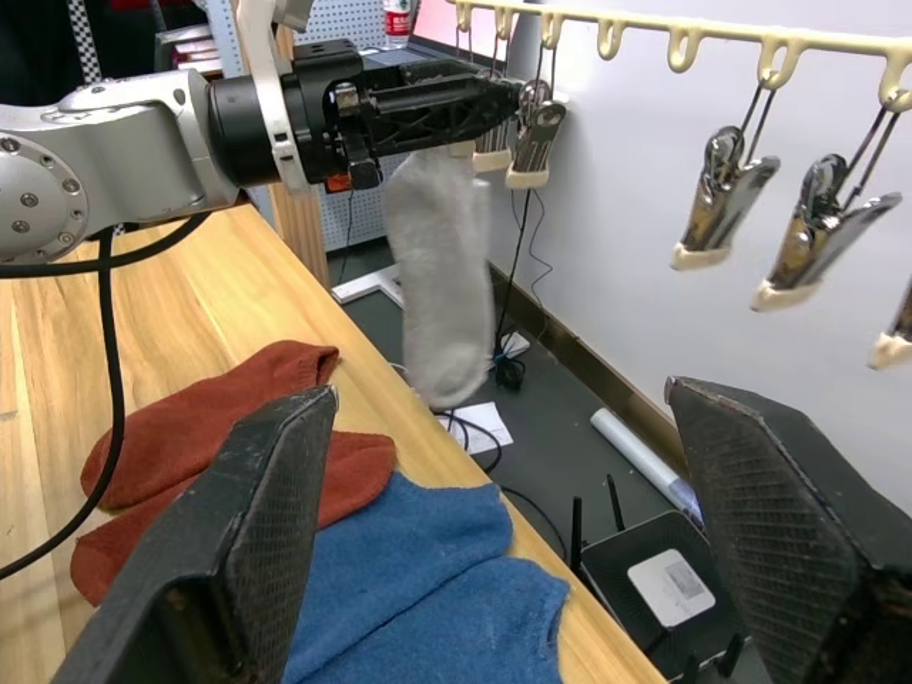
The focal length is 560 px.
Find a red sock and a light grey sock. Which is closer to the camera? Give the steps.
Red sock: pixel (175, 435), depth ≈ 36.1 cm
Light grey sock: pixel (435, 205), depth ≈ 29.5 cm
Compare the depths: 29.5 < 36.1
Closer to the camera: light grey sock
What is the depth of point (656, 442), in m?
1.159
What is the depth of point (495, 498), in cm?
32.3
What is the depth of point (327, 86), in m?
0.226
